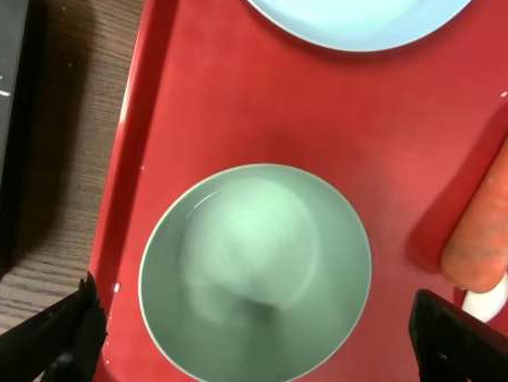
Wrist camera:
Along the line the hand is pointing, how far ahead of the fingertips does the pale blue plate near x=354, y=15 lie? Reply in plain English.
About 16.9 cm along the axis.
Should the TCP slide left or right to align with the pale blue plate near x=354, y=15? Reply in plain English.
Right, I think.
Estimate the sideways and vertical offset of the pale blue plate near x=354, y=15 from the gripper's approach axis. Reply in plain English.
Move 5.9 cm right and 6.6 cm up.
